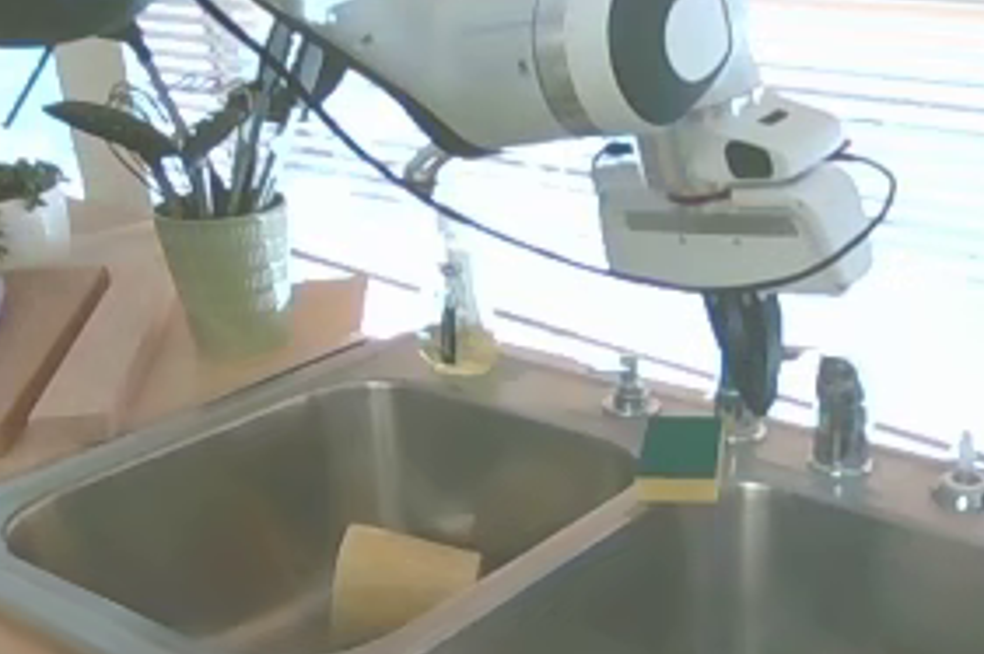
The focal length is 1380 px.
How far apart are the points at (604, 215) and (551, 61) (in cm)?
21.0
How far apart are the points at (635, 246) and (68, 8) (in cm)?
55.1
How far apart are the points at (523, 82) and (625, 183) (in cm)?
17.2
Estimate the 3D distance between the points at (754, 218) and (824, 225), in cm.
5.6
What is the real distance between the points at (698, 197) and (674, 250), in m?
0.057
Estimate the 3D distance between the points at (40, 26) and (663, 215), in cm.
53.3
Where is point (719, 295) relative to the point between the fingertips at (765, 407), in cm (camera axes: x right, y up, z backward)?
-3.2, 7.2, 4.0
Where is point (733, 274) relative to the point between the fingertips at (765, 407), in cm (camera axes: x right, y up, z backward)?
-2.4, 8.2, 6.8
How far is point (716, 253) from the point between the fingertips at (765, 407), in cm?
12.2
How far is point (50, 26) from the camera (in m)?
0.385
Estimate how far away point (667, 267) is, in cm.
90.7
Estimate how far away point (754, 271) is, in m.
0.858
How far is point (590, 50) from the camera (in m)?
0.704
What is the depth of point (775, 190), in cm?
80.3
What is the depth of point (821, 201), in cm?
79.9
